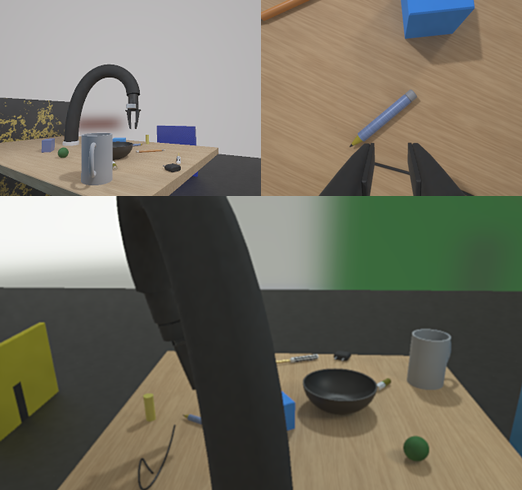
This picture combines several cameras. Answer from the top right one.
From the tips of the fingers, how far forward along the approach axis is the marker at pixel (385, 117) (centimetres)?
7.8 cm
